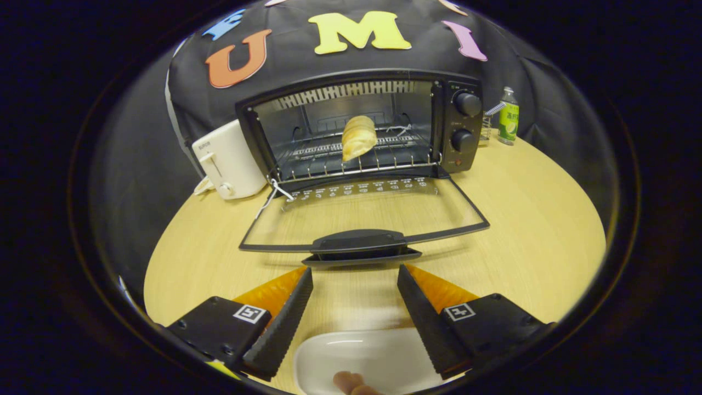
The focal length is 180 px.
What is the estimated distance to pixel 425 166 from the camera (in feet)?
0.842

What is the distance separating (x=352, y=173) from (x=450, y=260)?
0.626ft

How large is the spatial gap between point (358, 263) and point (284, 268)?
0.097m

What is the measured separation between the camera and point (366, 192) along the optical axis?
278 millimetres

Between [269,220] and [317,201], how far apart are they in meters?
0.086

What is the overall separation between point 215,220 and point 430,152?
421 mm

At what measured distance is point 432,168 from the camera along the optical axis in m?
0.257

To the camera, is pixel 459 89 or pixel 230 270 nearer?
pixel 459 89

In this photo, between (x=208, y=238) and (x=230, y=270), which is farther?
(x=208, y=238)

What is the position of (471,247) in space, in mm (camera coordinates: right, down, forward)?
(131, 55, 166)

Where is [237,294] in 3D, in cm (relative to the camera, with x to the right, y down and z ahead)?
(-14.4, 12.6, 15.8)

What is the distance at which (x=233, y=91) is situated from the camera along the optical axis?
0.415m

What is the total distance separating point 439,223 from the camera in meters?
0.205

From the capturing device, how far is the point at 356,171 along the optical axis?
0.859 ft

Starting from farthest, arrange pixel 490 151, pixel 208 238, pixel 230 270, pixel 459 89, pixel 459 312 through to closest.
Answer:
pixel 490 151 > pixel 208 238 > pixel 230 270 > pixel 459 89 > pixel 459 312

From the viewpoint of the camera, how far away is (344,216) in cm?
24.3

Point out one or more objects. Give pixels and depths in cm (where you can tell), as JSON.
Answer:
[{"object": "white dish", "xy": [367, 356]}, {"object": "small wire holder", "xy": [485, 129]}, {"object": "golden bread roll", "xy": [357, 136]}, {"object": "white toaster", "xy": [230, 158], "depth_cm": 24.2}, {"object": "black toaster oven", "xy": [463, 118], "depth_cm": 18.1}, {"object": "thin white string", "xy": [278, 188]}]

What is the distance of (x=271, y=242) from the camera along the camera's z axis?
8.73 inches
